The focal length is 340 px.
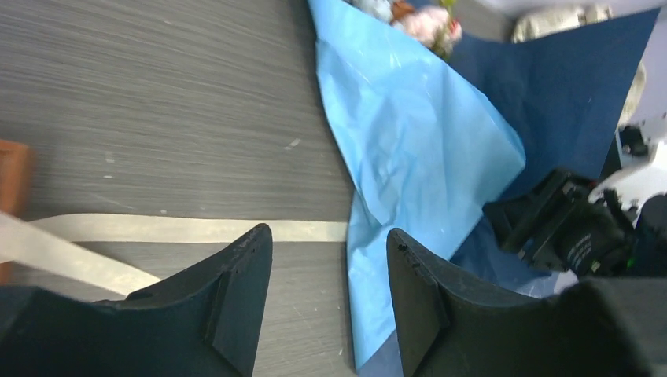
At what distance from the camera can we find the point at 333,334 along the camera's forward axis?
0.429 meters

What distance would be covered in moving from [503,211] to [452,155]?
0.289 feet

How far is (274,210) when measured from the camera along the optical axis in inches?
15.25

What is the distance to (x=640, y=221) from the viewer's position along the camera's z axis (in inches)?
8.30

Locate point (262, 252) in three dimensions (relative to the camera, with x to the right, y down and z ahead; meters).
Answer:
(-0.027, 0.023, 0.128)

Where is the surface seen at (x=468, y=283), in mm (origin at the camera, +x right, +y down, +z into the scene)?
(32, 22, 80)

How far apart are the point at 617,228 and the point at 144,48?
17.53 inches

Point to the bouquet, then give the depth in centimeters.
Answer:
[425,25], 43.0 centimeters

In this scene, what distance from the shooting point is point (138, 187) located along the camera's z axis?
1.028 ft

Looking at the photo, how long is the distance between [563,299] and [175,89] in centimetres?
36.5

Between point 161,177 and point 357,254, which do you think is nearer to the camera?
point 161,177

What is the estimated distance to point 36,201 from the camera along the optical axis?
10.75 inches

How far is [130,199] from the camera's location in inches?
12.21

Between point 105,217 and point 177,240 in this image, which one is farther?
point 177,240

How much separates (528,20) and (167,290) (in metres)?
0.778

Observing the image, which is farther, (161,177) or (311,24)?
(311,24)

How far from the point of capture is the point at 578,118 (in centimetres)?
33.1

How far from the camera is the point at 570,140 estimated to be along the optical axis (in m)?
0.336
